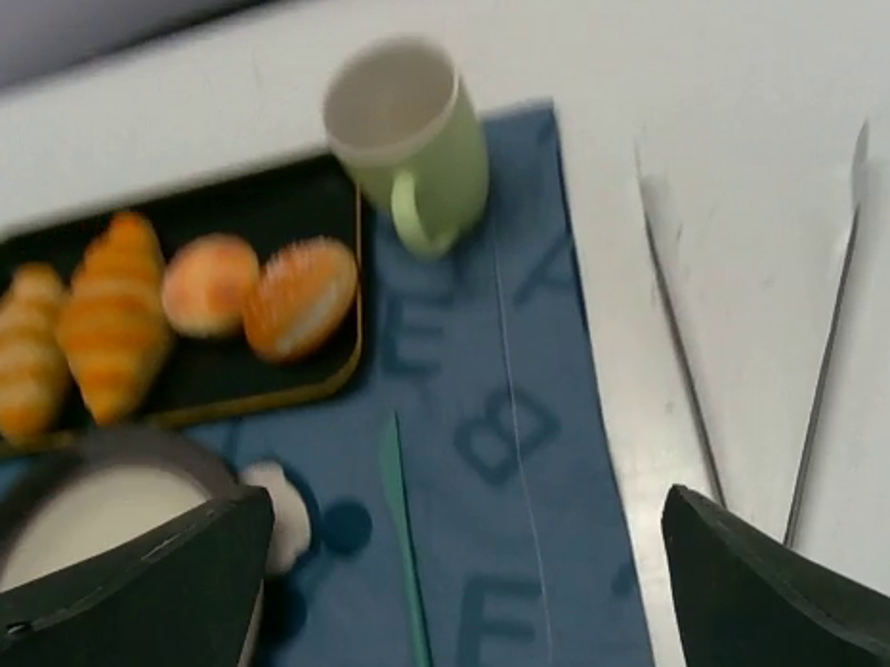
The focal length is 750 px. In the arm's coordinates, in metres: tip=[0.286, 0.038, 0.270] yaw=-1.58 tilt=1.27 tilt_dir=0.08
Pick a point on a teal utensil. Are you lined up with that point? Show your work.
Teal utensil: at (392, 450)
Where the gripper would land if it went straight down: (618, 631)
Offset right in the picture: about -0.126 m
Offset up in the picture: about 0.104 m
Picture right, in the arm's axes = (cos(yaw), sin(yaw)) = (cos(-1.58), sin(-1.58)) = (-0.009, -1.000)
Picture up, in the arm's axes = (-sin(yaw), cos(yaw)) = (1.000, -0.009)
Move = offset right * picture right + offset up * picture up = -0.126 * (-0.009, -1.000) + 0.104 * (1.000, -0.009) = (0.105, 0.125) m
Goal = tip + move = (0.286, 0.038) + (0.105, 0.125) = (0.391, 0.163) m
Distance to move = sqrt(0.105^2 + 0.125^2) = 0.163 m
Lined up (within 0.02 m)? 0.163 >= 0.02, so no
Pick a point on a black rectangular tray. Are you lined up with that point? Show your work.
Black rectangular tray: at (211, 381)
Where the gripper would land if it went straight down: (618, 631)
Offset right in the picture: about -0.254 m
Offset up in the picture: about 0.161 m
Picture right, in the arm's axes = (cos(yaw), sin(yaw)) = (cos(-1.58), sin(-1.58)) = (-0.009, -1.000)
Picture up, in the arm's axes = (-sin(yaw), cos(yaw)) = (1.000, -0.009)
Move = offset right * picture right + offset up * picture up = -0.254 * (-0.009, -1.000) + 0.161 * (1.000, -0.009) = (0.163, 0.253) m
Goal = tip + move = (0.286, 0.038) + (0.163, 0.253) = (0.449, 0.291) m
Distance to move = sqrt(0.163^2 + 0.253^2) = 0.301 m
Lined up (within 0.02 m)? 0.301 >= 0.02, so no
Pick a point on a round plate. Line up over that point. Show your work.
Round plate: at (121, 482)
Where the gripper would land if it went straight down: (618, 631)
Offset right in the picture: about -0.303 m
Offset up in the picture: about 0.093 m
Picture right, in the arm's axes = (cos(yaw), sin(yaw)) = (cos(-1.58), sin(-1.58)) = (-0.009, -1.000)
Picture up, in the arm's axes = (-sin(yaw), cos(yaw)) = (1.000, -0.009)
Move = offset right * picture right + offset up * picture up = -0.303 * (-0.009, -1.000) + 0.093 * (1.000, -0.009) = (0.096, 0.302) m
Goal = tip + move = (0.286, 0.038) + (0.096, 0.302) = (0.382, 0.340) m
Distance to move = sqrt(0.096^2 + 0.302^2) = 0.317 m
Lined up before moving (within 0.02 m)? 0.317 >= 0.02, so no
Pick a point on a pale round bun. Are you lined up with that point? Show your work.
Pale round bun: at (211, 281)
Where the gripper would land if it went straight down: (618, 631)
Offset right in the picture: about -0.239 m
Offset up in the picture: about 0.212 m
Picture right, in the arm's axes = (cos(yaw), sin(yaw)) = (cos(-1.58), sin(-1.58)) = (-0.009, -1.000)
Picture up, in the arm's axes = (-sin(yaw), cos(yaw)) = (1.000, -0.009)
Move = offset right * picture right + offset up * picture up = -0.239 * (-0.009, -1.000) + 0.212 * (1.000, -0.009) = (0.214, 0.237) m
Goal = tip + move = (0.286, 0.038) + (0.214, 0.237) = (0.500, 0.275) m
Distance to move = sqrt(0.214^2 + 0.237^2) = 0.319 m
Lined up (within 0.02 m)? 0.319 >= 0.02, so no
